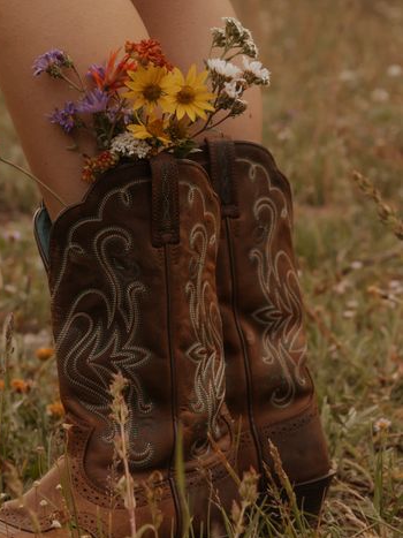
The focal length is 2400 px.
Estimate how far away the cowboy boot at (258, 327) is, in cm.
203.8
